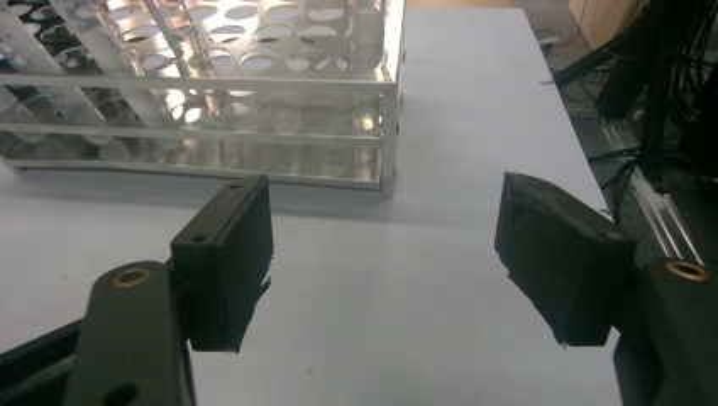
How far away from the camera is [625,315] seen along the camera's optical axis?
71 mm

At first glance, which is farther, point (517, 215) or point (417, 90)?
point (417, 90)

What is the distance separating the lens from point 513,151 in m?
0.23

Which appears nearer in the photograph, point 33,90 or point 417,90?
point 33,90

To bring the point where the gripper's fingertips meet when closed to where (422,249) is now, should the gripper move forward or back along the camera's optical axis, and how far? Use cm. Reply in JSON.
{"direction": "forward", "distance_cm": 7.1}

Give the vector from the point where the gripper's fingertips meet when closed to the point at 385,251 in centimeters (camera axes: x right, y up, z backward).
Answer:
(0.5, -1.5, -7.1)

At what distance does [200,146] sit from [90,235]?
0.08m

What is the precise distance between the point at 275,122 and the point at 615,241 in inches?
5.93

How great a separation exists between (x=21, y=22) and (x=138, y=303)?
186 mm

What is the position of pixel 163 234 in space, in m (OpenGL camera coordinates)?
(-0.105, -0.016, -0.197)

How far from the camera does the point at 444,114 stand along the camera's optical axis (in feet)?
0.83

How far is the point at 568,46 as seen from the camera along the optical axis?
1.59m

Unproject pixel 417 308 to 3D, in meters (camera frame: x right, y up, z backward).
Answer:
(0.027, -0.047, -0.164)

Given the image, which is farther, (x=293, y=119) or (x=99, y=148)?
(x=99, y=148)

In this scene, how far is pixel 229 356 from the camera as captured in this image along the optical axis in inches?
6.09

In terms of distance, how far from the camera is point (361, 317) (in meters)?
0.16

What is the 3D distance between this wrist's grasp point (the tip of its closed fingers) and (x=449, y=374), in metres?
0.07

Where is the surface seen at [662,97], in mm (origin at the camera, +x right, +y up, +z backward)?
(897, 315, -1072)

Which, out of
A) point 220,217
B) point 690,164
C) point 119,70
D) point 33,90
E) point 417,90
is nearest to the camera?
point 220,217

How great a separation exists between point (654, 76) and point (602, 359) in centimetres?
129.0

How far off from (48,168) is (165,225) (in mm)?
105

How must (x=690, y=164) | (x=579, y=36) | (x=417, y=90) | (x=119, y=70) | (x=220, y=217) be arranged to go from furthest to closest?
(x=579, y=36)
(x=690, y=164)
(x=417, y=90)
(x=119, y=70)
(x=220, y=217)

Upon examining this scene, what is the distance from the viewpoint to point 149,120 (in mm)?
186

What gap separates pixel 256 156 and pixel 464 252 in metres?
0.12

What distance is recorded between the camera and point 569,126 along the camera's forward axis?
23.9 centimetres

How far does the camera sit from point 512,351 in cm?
15.1

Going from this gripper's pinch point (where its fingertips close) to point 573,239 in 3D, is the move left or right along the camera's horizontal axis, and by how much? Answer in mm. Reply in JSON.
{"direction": "right", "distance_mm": 35}
